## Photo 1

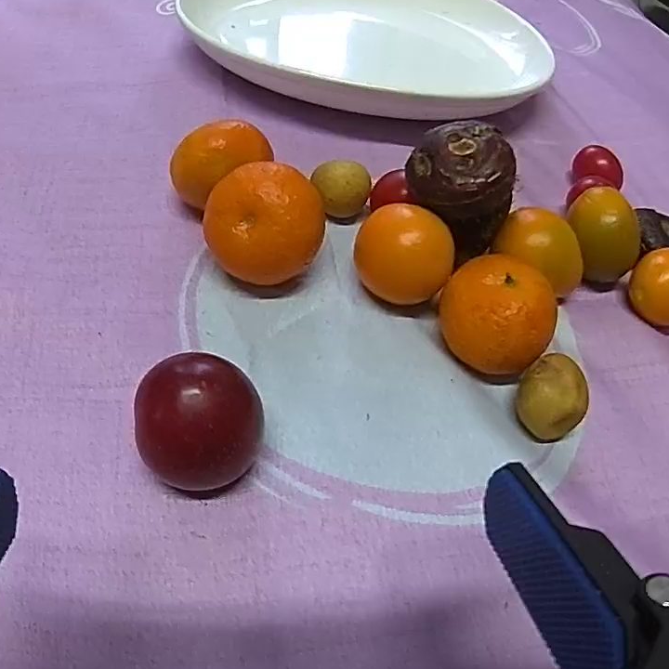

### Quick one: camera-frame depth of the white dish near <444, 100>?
approximately 25.9 cm

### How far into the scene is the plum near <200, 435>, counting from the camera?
approximately 14.8 cm

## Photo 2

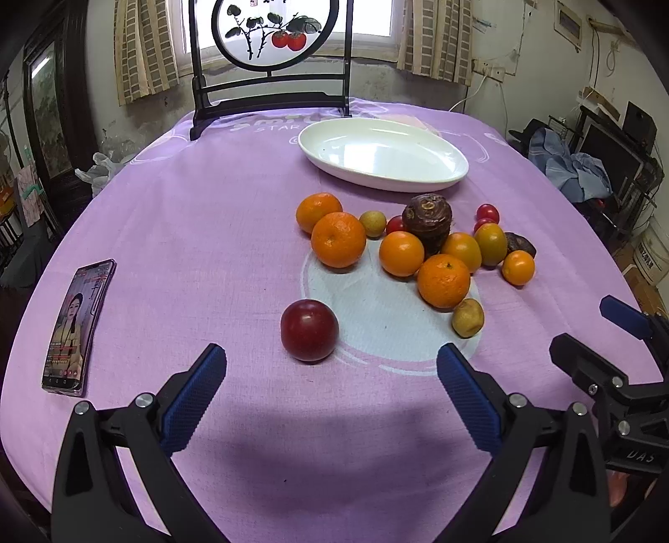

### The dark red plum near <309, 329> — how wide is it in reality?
approximately 3.6 cm

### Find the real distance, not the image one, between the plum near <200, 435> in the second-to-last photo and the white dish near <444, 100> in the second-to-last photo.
approximately 20.8 cm

